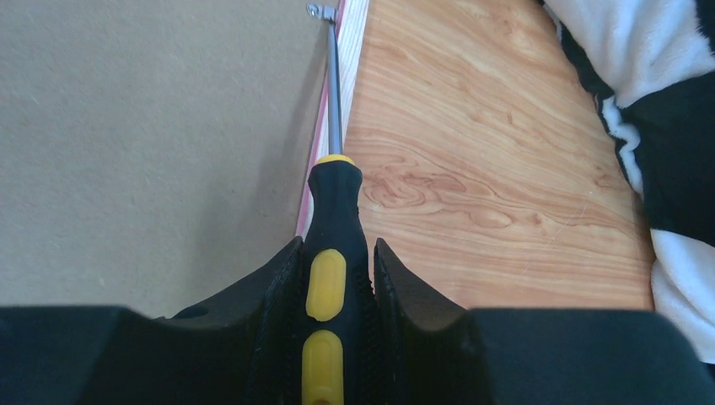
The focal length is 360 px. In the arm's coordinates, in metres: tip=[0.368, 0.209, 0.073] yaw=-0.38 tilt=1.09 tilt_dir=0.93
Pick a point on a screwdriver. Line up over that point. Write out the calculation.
Screwdriver: at (335, 212)
Spot straight below the gripper: (305, 250)
Gap right in the picture ≈ -0.010 m, after correcting for the viewing angle (in raw pixels, the point is right of the landing spot)
Gap up in the picture ≈ 0.012 m
Picture right, in the arm's axes = (cos(yaw), sin(yaw)) = (cos(-0.38), sin(-0.38)) = (0.929, -0.371)
Picture up, in the arm's axes = (-sin(yaw), cos(yaw)) = (0.371, 0.929)
Move = gap right * picture right + gap up * picture up = -0.010 * (0.929, -0.371) + 0.012 * (0.371, 0.929) = (-0.005, 0.015) m
New position = tip + move = (0.368, 0.209) + (-0.005, 0.015) = (0.363, 0.224) m
Length of the move = sqrt((-0.005)^2 + 0.015^2) = 0.016 m
Lined up already (within 0.02 m)? 0.016 < 0.02, so yes
